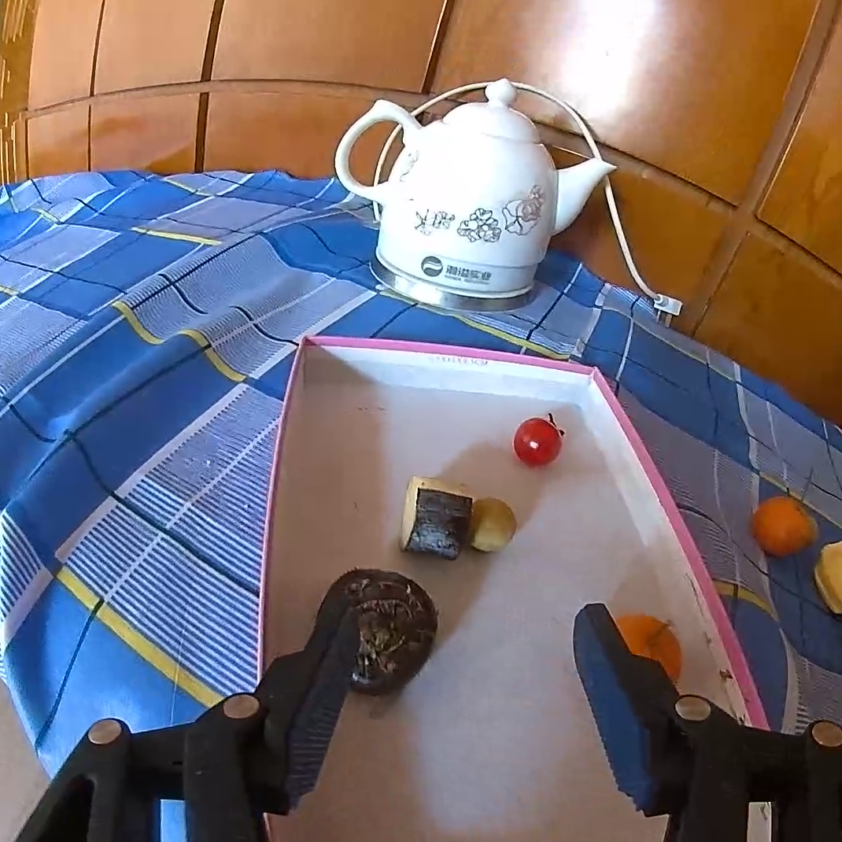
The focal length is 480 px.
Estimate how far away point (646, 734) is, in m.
0.069
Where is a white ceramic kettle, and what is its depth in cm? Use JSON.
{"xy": [474, 197], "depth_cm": 31.5}
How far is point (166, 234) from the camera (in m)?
0.387
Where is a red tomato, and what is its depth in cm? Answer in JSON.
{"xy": [536, 442], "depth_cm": 25.2}
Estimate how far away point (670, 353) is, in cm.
42.6
